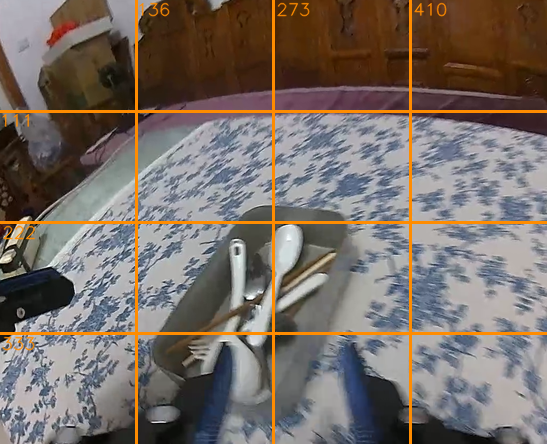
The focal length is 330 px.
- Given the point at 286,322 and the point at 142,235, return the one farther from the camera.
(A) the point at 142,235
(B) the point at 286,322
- (A)
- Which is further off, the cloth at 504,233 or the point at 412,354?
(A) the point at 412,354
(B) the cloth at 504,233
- (B)
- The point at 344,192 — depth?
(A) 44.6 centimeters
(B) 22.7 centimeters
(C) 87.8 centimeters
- (A)
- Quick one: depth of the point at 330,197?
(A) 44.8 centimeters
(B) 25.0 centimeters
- (A)
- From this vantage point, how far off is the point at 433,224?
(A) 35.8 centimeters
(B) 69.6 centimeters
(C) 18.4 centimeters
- (A)
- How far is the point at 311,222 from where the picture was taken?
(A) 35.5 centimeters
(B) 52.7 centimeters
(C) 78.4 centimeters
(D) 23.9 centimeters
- (A)
